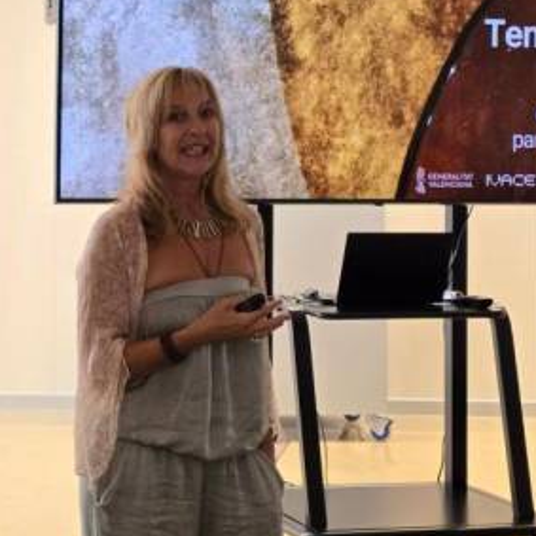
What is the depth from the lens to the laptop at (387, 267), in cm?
468.0
